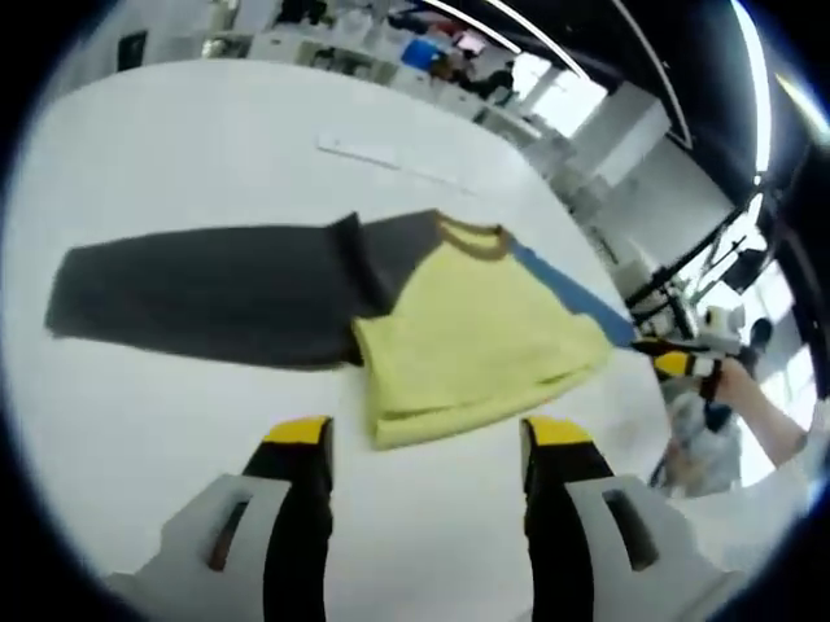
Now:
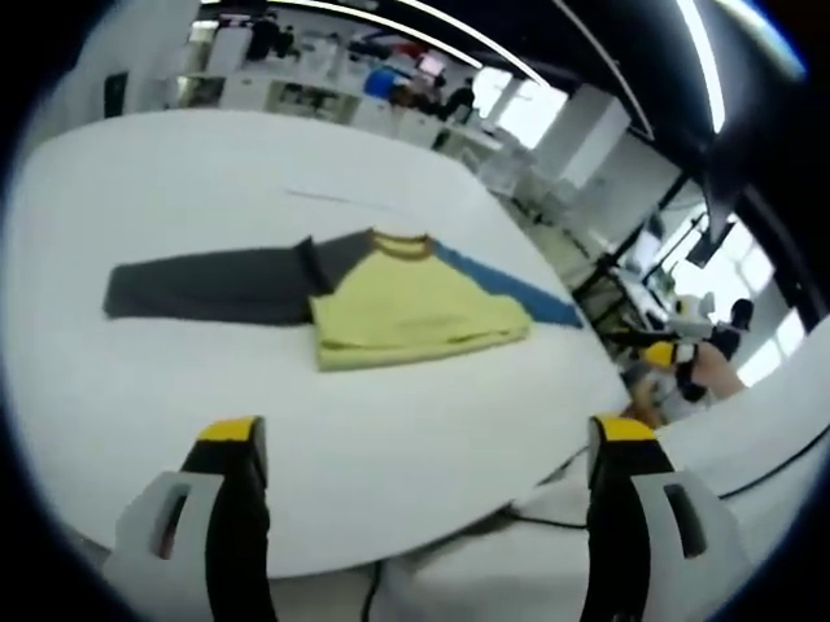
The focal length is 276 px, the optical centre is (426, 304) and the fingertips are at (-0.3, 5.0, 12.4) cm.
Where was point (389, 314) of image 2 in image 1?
[470, 347]
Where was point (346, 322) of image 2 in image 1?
[415, 365]
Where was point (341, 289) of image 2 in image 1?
[402, 305]
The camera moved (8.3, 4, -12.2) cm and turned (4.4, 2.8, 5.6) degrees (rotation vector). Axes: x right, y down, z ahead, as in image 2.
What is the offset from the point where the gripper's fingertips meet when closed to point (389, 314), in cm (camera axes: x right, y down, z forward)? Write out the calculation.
Match in image 1: (470, 347)
Lens distortion: small
Corrected for the turn = (470, 347) rotated by (-4.4, -2.8, -5.6) degrees = (462, 365)
Shift in x = 462 - 389 = 73 px
Pixels from centre = 462 - 426 = 36 px
Depth = (focal length * move right - pixels from centre * move ahead) / shift = (276 * 8.3 - 36 * (-12.2)) / 73 = (2290.8 - (-439.2)) / 73 = 2730 / 73 = 37.4 cm
Right of the camera = (x - centre x) * depth / focal length = (389 - 426) * 37.4 / 276 = -5.0 cm
Down from the camera = (y - centre y) * depth / focal length = (314 - 304) * 37.4 / 276 = 1.4 cm
Offset = (right, down, depth) - fingertips = (-5.0, 1.4, 37.4) - (-0.3, 5.0, 12.4) = (-4.7, -3.6, 25.0) cm
If I closed now, would that point be between the fingertips? no
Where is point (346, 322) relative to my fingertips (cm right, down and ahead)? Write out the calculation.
Match in image 1: (415, 365)
Lens distortion: small
Corrected for the turn = (415, 365) rotated by (-4.4, -2.8, -5.6) degrees = (408, 389)
Shift in y = 389 - 322 = 67 px
Pixels from centre = 389 - 304 = 85 px
Depth = (focal length * move down - pixels from centre * move ahead) / shift = (276 * 4 - 85 * (-12.2)) / 67 = (1104 - (-1037)) / 67 = 2141 / 67 = 32.0 cm
Right of the camera ≈ -9.4 cm
Down from the camera ≈ 2.1 cm
Offset = (right, down, depth) - fingertips = (-9.4, 2.1, 32.0) - (-0.3, 5.0, 12.4) = (-9.1, -2.9, 19.6) cm
If I closed now, would that point be between the fingertips? no
